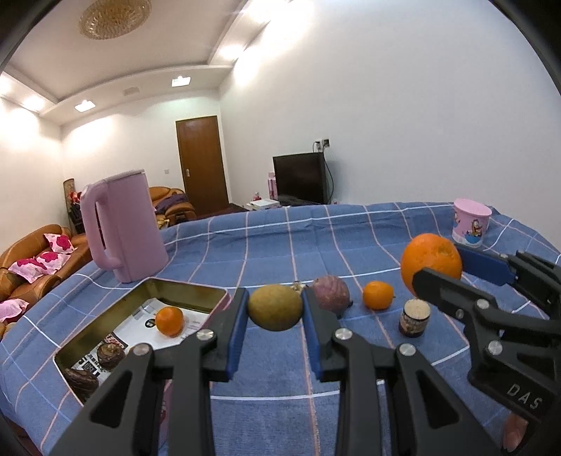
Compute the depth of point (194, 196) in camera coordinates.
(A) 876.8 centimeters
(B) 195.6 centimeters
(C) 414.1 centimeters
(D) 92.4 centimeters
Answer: (C)
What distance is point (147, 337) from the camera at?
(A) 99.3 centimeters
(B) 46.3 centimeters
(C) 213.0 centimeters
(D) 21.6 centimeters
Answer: (D)
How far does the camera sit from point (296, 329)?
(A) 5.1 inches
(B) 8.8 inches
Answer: (B)
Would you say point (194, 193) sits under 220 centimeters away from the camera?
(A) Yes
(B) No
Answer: (B)
